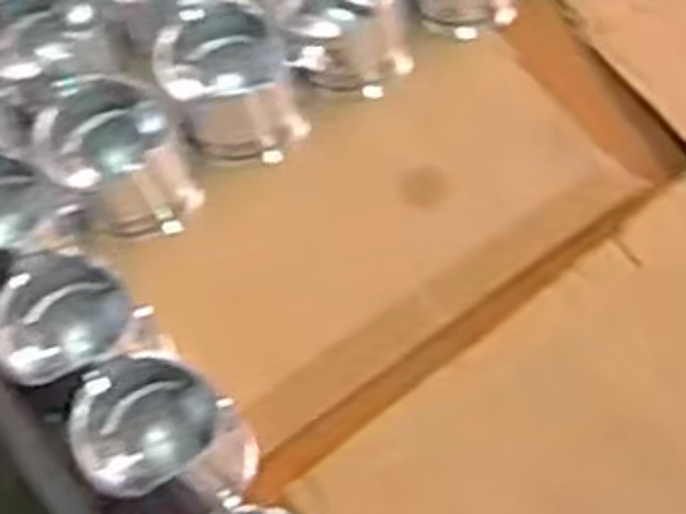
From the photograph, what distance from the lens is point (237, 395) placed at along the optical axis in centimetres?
88.2

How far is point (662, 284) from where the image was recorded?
0.861 metres

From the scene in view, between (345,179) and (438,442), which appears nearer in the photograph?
(438,442)

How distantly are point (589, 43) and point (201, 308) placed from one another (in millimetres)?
344

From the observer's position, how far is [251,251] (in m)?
0.957

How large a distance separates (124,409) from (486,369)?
231mm

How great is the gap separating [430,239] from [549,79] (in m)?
0.163

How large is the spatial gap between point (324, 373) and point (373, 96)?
0.244 metres

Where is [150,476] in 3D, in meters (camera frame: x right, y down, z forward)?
(-0.114, 0.132, 0.809)

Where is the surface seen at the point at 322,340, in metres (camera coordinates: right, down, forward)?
(-0.013, 0.056, 0.887)

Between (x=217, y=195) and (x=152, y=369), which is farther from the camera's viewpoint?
(x=217, y=195)

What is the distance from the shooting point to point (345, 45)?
0.959 metres

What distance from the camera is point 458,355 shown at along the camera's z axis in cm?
85.3

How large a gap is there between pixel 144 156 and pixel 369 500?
0.287 m

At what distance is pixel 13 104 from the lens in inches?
38.35

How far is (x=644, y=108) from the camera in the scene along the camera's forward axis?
93.9cm

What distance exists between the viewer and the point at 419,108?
989mm

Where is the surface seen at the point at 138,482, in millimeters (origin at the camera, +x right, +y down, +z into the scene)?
(-120, 135, 806)

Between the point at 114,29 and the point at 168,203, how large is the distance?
0.133m

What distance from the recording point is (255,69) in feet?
3.145
